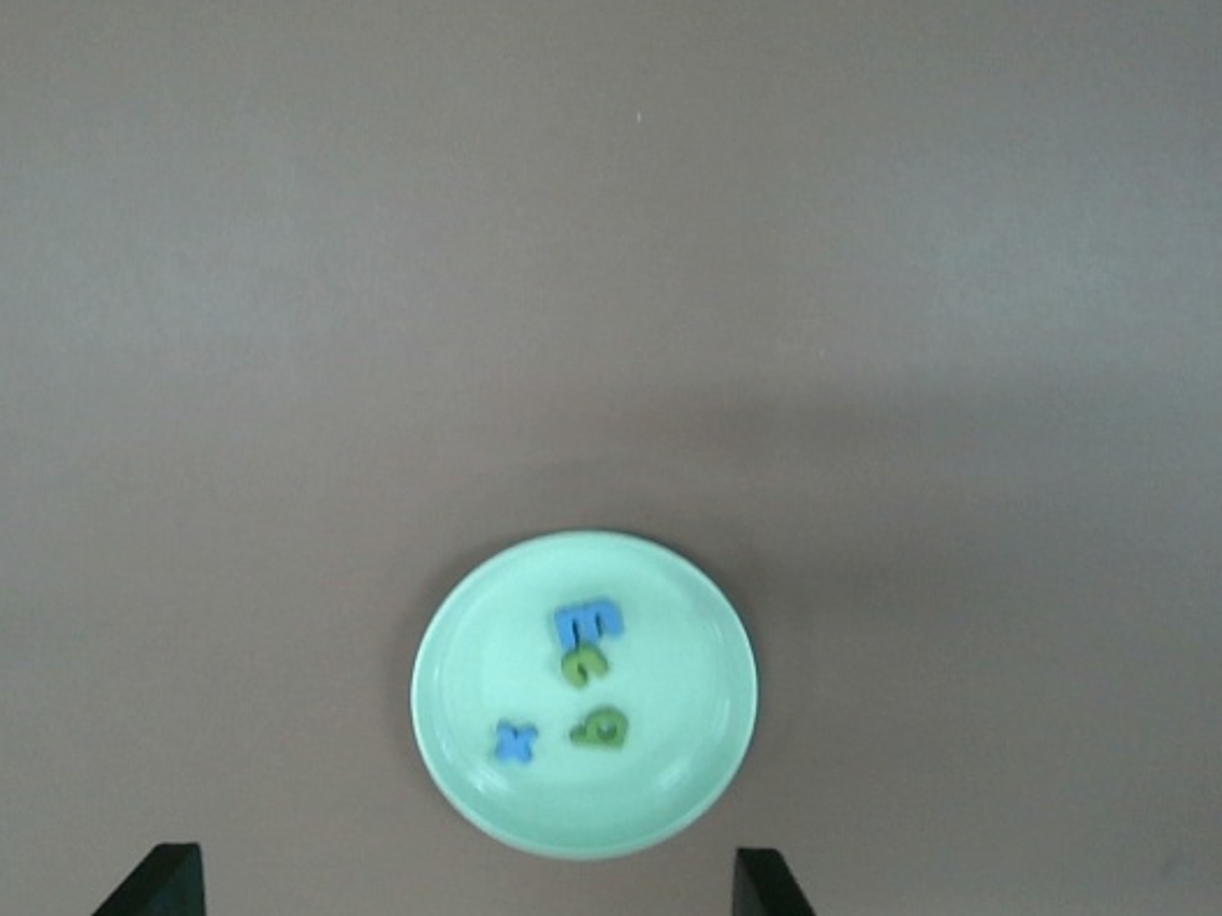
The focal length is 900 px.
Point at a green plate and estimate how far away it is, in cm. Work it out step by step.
Location: (592, 757)
Edge pixels: (411, 694), (757, 694)
Apparent size = 757 - 411 = 346 px
True size ≈ 20.0 cm
Depth = focal length × true size / apparent size = 900 × 20.0 / 346 = 52.0 cm
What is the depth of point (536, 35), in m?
0.46
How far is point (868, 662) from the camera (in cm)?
54.5
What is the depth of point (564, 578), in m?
0.53
